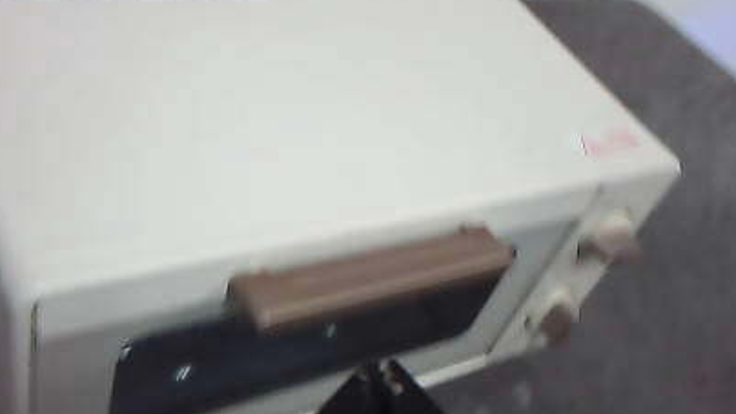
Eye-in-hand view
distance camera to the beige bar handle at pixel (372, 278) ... 35.8cm
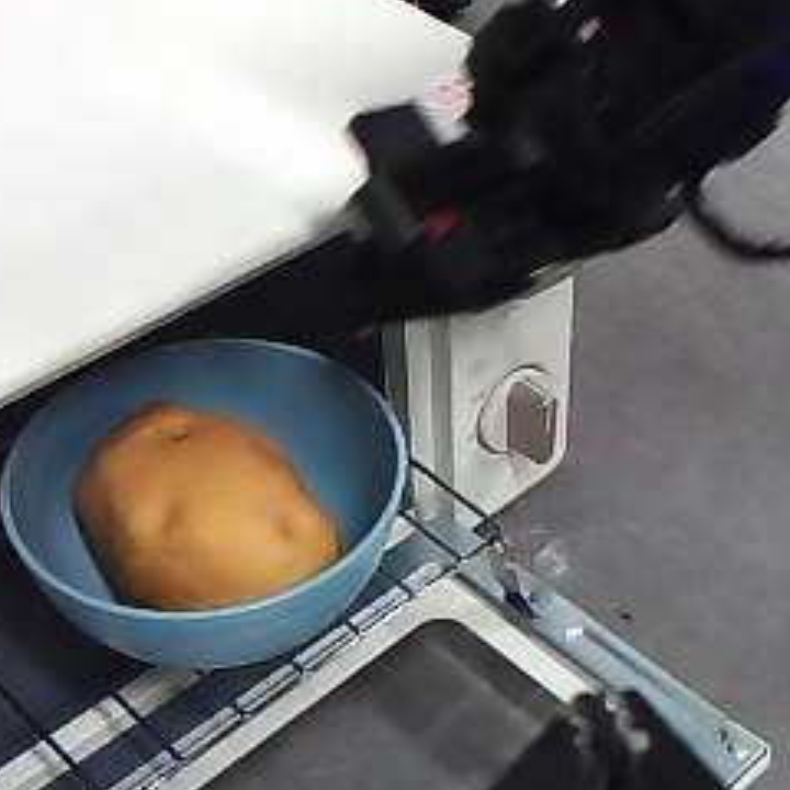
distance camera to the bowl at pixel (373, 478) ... 50.6cm
